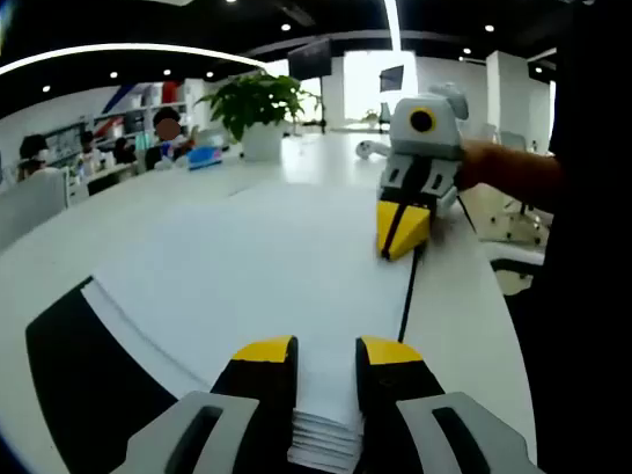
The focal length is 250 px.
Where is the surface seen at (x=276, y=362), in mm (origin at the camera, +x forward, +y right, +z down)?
(87, -16, 49)

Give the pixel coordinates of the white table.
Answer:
[44, 265]

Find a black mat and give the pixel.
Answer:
[90,393]

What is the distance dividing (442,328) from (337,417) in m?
0.092

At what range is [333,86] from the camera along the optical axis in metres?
4.555

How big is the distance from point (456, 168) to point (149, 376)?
30.3cm

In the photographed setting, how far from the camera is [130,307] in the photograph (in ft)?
0.523

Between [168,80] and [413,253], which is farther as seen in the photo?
[168,80]

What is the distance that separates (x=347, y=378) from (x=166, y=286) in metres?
0.173

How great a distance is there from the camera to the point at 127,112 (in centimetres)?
291.6

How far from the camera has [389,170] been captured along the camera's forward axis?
230mm

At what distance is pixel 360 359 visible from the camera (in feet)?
0.324

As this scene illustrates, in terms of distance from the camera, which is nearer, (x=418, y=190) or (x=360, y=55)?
(x=418, y=190)

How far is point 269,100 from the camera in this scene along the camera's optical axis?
0.654m

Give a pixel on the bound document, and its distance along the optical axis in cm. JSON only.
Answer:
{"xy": [264, 265], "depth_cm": 21.5}

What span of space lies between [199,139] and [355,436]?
4.727 feet

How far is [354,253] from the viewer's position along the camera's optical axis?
22.6cm

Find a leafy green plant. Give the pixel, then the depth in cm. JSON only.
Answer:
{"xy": [254, 97], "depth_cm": 63.8}

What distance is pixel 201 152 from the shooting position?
77.4 cm

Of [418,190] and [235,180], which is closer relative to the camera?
[418,190]

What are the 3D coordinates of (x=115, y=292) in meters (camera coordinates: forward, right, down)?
(0.176, -0.197, 0.054)
